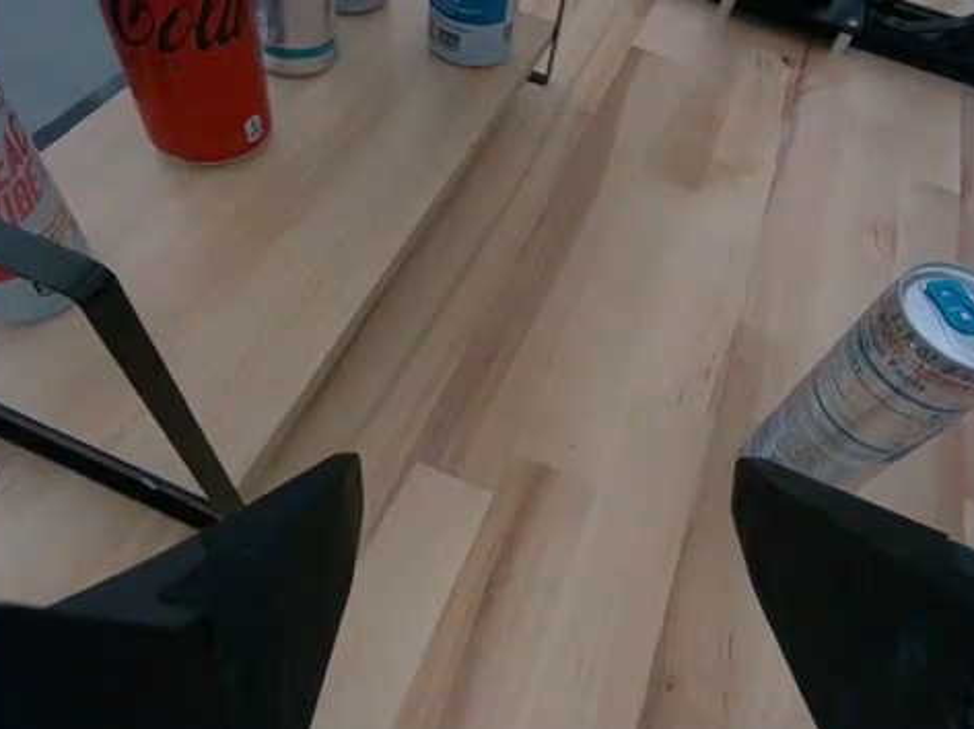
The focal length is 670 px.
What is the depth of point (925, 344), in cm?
23.4
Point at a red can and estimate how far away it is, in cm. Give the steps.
Position in the image: (184, 40)
Endpoints: (130, 87), (260, 64)
Span in pixels = sqrt((260 - 130)^2 + (87 - 64)^2) = 132 px
Actual span ≈ 6.1 cm
Depth = focal length * actual span / span in pixels = 670 * 6.1 / 132 = 31.0 cm
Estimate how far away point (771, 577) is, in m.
0.096
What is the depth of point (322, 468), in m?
0.098
